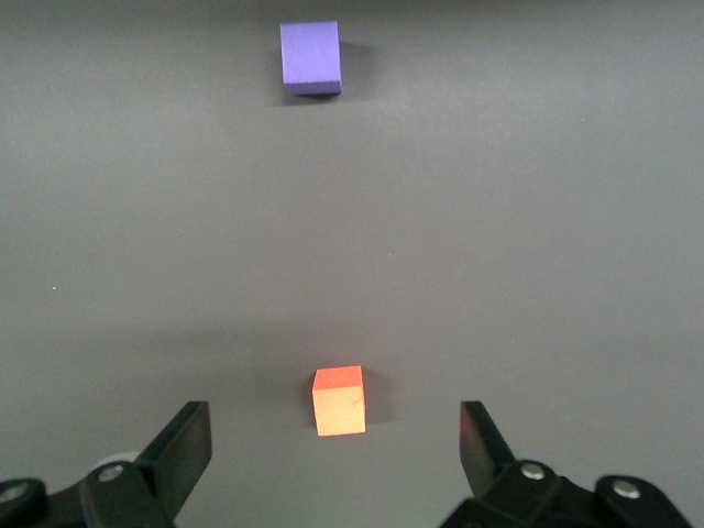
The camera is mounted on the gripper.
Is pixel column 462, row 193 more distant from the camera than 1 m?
no
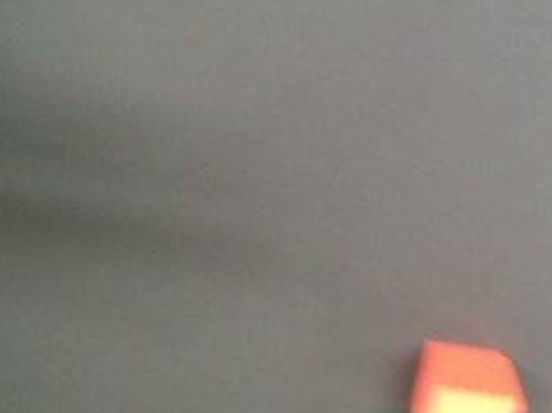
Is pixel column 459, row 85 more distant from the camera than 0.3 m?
yes
